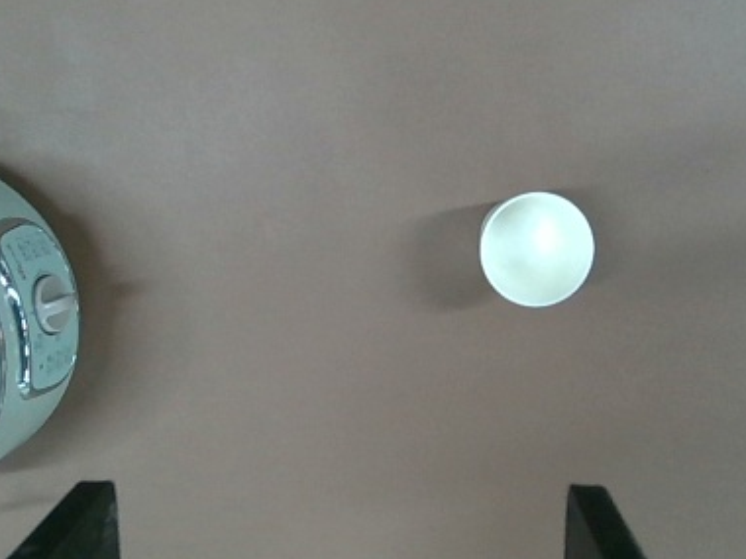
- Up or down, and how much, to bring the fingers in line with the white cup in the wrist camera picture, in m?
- Shift 0.024 metres up to line up.
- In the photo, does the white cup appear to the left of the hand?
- no
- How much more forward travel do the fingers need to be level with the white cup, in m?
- 0.361 metres or so.
